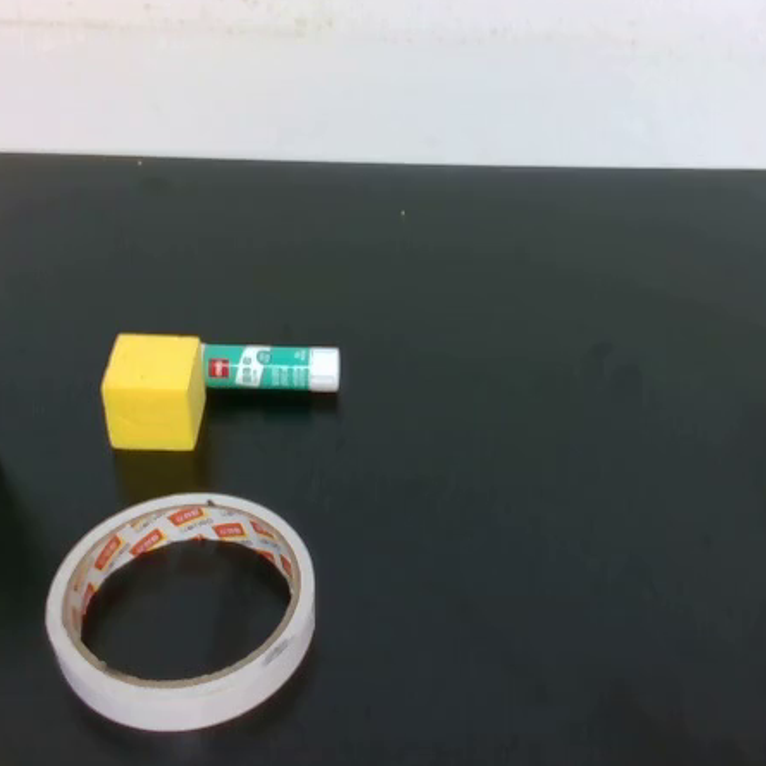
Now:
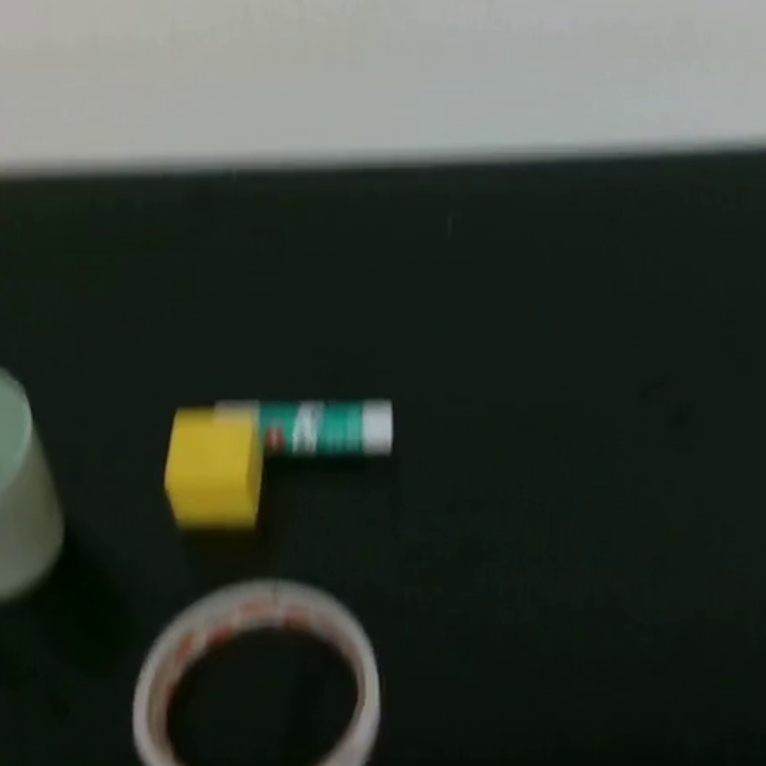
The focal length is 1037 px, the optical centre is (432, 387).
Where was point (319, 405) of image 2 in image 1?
[266, 347]
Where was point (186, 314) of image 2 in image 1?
[135, 273]
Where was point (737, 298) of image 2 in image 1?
[683, 285]
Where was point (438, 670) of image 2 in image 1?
[378, 582]
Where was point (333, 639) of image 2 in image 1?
[268, 547]
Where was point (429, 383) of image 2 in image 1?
[378, 339]
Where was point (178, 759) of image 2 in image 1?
[94, 657]
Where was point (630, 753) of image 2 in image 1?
[579, 662]
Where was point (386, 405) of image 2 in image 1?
[334, 351]
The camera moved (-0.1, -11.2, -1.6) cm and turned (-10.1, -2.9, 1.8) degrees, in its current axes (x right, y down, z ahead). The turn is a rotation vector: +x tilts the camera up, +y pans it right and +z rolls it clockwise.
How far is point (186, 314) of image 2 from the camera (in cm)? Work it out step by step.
Match in image 1: (135, 273)
Lens distortion: small
Without the rotation = (135, 273) rotated by (10.1, 2.9, -1.8) degrees = (175, 94)
Parallax in y = 94 - 314 = -220 px
Pixels from centre = 94 - 387 = -293 px
Depth = (focal length * move down - pixels from centre * move ahead) / parallax = (1037 * (-11.2) - (-293) * (-1.6)) / (-220) = (-11614.4 - 468.8) / (-220) = -12083.2 / (-220) = 54.9 cm
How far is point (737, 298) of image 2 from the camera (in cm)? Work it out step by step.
Match in image 1: (683, 285)
Lens distortion: small
Without the rotation = (683, 285) rotated by (10.1, 2.9, -1.8) degrees = (743, 83)
Parallax in y = 83 - 298 = -215 px
Pixels from centre = 83 - 387 = -304 px
Depth = (focal length * move down - pixels from centre * move ahead) / parallax = (1037 * (-11.2) - (-304) * (-1.6)) / (-215) = (-11614.4 - 486.4) / (-215) = -12100.8 / (-215) = 56.3 cm
